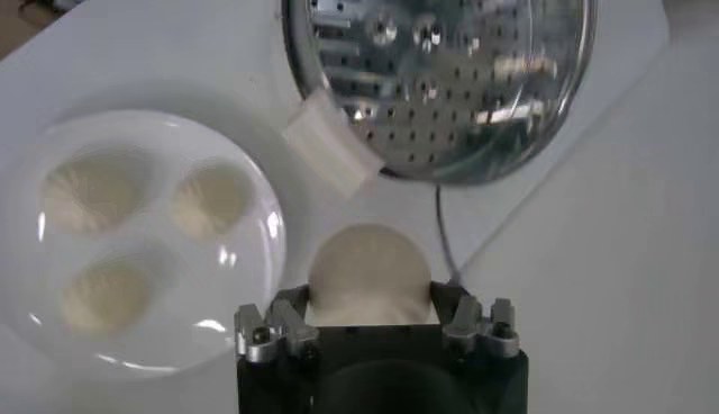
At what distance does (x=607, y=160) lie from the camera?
0.72 meters

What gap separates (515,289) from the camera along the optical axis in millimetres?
690

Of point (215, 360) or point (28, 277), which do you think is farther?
point (215, 360)

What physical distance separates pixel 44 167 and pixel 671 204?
111.3 cm

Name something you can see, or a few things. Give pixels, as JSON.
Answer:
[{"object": "plate", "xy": [230, 298]}]

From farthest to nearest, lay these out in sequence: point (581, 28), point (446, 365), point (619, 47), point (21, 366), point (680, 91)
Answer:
point (680, 91)
point (619, 47)
point (21, 366)
point (581, 28)
point (446, 365)

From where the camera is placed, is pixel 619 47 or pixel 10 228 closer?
pixel 10 228

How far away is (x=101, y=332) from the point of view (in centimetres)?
43.4

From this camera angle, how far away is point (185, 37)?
43.0 centimetres

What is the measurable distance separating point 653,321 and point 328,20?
0.99 meters

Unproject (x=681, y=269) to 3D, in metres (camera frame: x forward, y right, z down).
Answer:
(0.875, 0.763, 0.133)

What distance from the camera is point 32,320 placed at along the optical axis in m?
0.41

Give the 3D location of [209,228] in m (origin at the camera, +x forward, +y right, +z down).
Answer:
(0.465, -0.192, 0.019)

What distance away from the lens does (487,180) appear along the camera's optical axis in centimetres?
35.4

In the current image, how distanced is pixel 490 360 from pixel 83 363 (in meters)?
0.50

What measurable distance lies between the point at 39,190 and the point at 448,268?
1.835 ft

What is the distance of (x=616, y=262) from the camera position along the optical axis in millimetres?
779

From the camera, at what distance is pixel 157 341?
471mm
